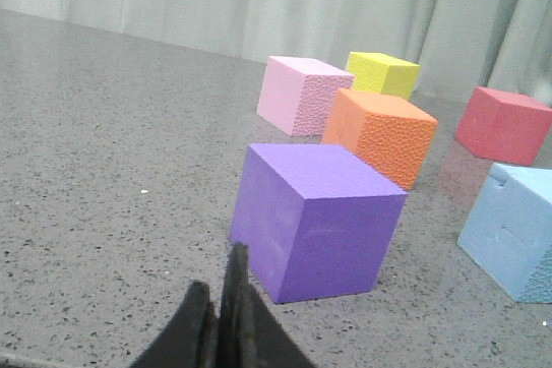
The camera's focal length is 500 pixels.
- Suppose a radar at the camera lens pinged once. Would the echo off the bumpy top block at pixel 381,73 arrive after the echo off the blue block at pixel 505,236?
(A) no
(B) yes
- (B) yes
- After the wrist spins the camera half a turn around its viewing axis, where would the blue block at pixel 505,236 be relative to the purple pebbled cube at pixel 315,216: right or left?
(A) left
(B) right
- (A) left
- In pixel coordinates, is x of the smoother block at pixel 300,85 minus x of the blue block at pixel 505,236 positive or negative?
(A) positive
(B) negative
- (B) negative
- In a depth visualization where nearer surfaces are drawn brighter, which would appear brighter, the smoother block at pixel 300,85 or the purple pebbled cube at pixel 315,216?
(A) the smoother block
(B) the purple pebbled cube
- (B) the purple pebbled cube
- If a level laser beam moves upward across the image from its bottom, which of the bumpy top block at pixel 381,73 or the blue block at pixel 505,236 does it cross first?
(A) the bumpy top block
(B) the blue block
- (B) the blue block
